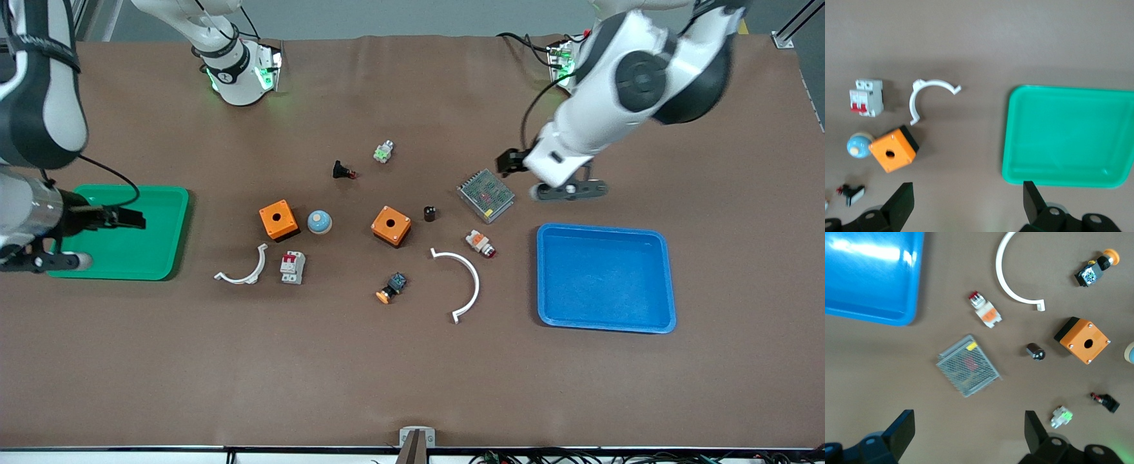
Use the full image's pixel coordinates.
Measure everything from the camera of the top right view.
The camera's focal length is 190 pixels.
(1) I want to know how far the circuit breaker at 866,97 is from the spot at 940,61.
[A] 0.052 m
[B] 0.078 m
[C] 0.173 m
[D] 0.116 m
Solution: C
(2) Going by depth from the camera, is the spot at 1001,166 the nearer one relative to the circuit breaker at 866,97?
[A] Yes
[B] No
Solution: B
(3) how far away is the spot at 951,67 from the camera in this shot
[A] 0.648 m
[B] 0.422 m
[C] 0.274 m
Solution: B
(4) What's the range from the camera to the spot at 993,219?
[A] 0.887 m
[B] 1.355 m
[C] 0.380 m
[D] 0.581 m
Solution: D
(5) How far is the spot at 940,61 from where the picture was taken?
[A] 0.417 m
[B] 0.915 m
Solution: A
(6) distance the spot at 1095,10 and the spot at 1001,166
[A] 0.294 m
[B] 0.420 m
Solution: B
(7) Compute the depth of the spot at 1055,146 in camera coordinates.
[A] 0.488 m
[B] 0.231 m
Solution: A
